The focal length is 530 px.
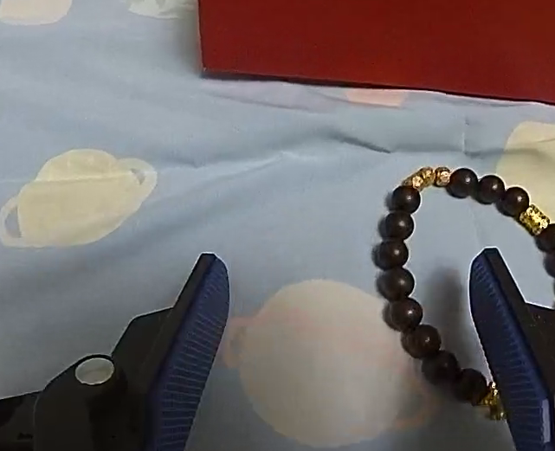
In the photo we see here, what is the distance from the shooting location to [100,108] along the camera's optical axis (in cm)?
14.9

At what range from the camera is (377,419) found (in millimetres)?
117

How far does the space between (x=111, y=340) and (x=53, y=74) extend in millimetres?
85

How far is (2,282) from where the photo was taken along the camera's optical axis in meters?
0.125

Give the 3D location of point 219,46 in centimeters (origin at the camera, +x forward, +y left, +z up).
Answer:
(14.3, 1.7, 4.9)

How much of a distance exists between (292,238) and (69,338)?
0.061m

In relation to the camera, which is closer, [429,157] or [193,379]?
[193,379]

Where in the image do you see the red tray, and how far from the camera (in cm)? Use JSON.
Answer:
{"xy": [437, 35], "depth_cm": 13.2}

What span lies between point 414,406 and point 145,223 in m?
0.079

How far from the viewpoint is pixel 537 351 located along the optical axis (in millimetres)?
81

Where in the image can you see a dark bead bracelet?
(402,270)

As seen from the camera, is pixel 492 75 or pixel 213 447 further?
pixel 492 75

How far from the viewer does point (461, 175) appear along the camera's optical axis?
141 mm

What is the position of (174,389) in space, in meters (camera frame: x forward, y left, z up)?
(0.088, 0.018, -0.028)

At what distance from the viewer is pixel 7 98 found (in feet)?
0.489

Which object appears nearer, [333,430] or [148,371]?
[148,371]

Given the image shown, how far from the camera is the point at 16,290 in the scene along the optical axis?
0.409 feet

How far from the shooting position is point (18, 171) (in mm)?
139

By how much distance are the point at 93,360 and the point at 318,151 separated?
86mm
